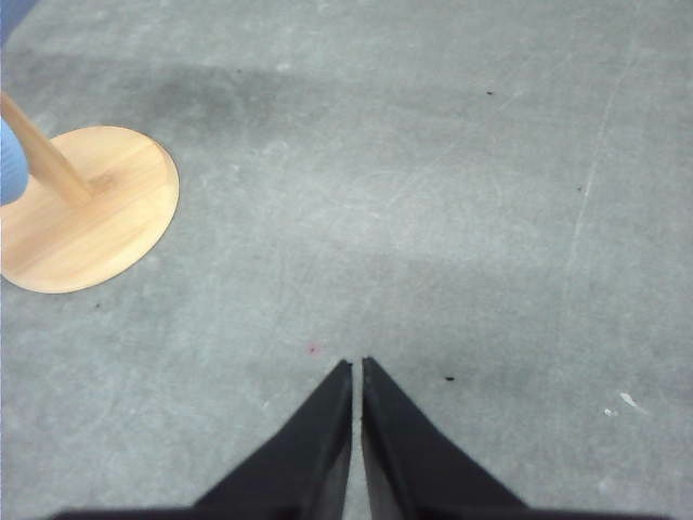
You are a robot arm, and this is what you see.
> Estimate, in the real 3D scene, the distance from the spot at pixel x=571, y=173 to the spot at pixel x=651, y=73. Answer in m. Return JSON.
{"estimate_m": 0.131}
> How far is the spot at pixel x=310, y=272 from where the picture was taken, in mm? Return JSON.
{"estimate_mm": 348}
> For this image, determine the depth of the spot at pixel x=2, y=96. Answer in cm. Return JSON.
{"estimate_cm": 28.8}
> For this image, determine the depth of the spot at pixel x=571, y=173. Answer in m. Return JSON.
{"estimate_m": 0.369}
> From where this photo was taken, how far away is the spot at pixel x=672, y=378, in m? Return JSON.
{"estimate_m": 0.295}
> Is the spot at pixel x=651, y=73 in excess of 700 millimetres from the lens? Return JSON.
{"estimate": false}
